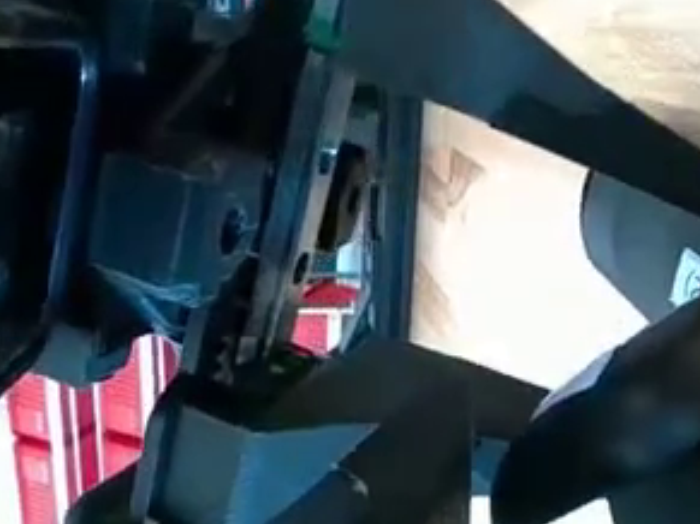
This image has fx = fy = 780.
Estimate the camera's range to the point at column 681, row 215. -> ~14.7 cm
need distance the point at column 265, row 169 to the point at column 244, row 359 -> ~3.8 cm
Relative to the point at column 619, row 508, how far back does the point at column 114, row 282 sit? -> ~5.0 cm
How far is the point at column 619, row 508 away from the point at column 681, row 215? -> ~7.6 cm
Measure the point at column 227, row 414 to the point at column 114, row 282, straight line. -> ~3.0 cm
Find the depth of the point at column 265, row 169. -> ~13.7 cm
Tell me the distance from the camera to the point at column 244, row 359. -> ~15.2 cm
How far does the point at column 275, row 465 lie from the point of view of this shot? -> ~13.4 cm
